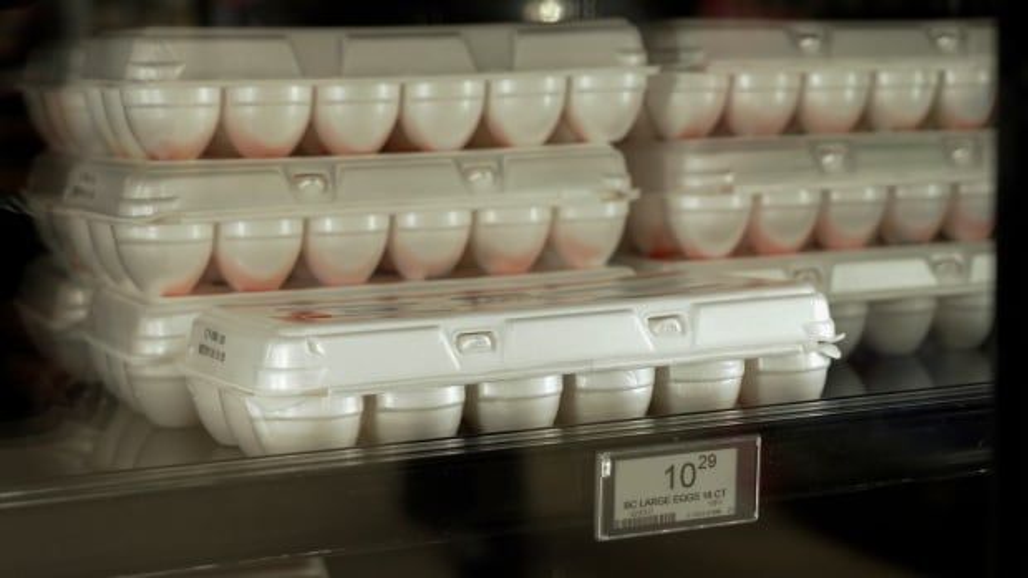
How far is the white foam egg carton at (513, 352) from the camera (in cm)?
103.9
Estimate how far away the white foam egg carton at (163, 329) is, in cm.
106.5
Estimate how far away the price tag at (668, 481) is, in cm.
103.7
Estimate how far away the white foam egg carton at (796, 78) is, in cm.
123.1
